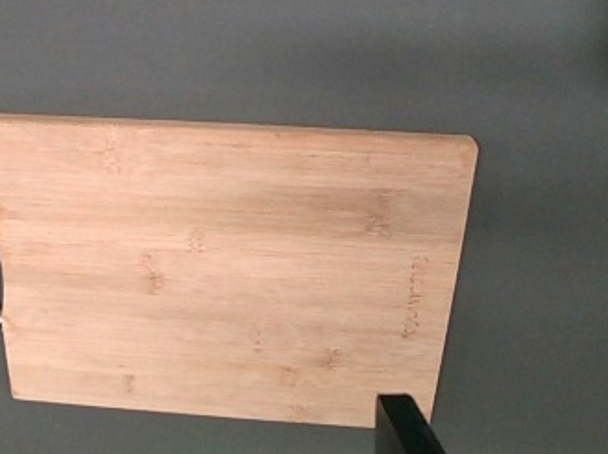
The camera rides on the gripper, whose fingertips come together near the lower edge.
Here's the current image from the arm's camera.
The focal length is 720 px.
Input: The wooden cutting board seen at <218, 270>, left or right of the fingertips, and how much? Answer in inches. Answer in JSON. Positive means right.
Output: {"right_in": 0.5}
